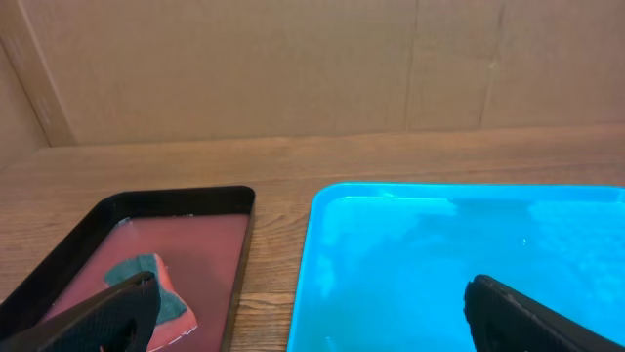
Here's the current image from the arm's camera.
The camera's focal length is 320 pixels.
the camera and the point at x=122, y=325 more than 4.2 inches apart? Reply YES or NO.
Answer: NO
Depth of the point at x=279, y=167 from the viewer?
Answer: 51.3 centimeters
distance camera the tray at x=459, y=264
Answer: 31.3 centimeters
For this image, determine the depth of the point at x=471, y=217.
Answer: 37.4 centimeters
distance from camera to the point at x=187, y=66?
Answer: 56.8 centimeters
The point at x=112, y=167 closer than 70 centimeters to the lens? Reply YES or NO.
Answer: YES
